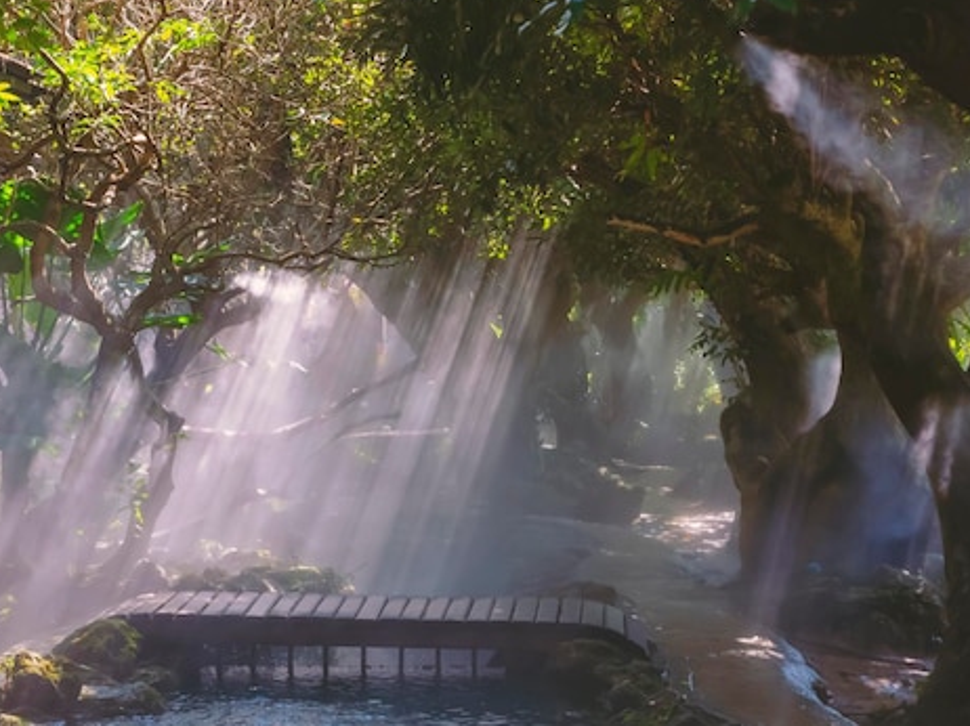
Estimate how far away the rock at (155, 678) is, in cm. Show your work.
Opposite edges: (138, 668), (179, 688)
Actual size ≈ 35.7 cm
Size in pixels = √((179 − 138)² + (688 − 668)²) = 46 px
Focal length ≈ 1330 px
Distance = focal length × actual size / size in pixels = 1330 × 35.7 / 46 = 1032.2 cm
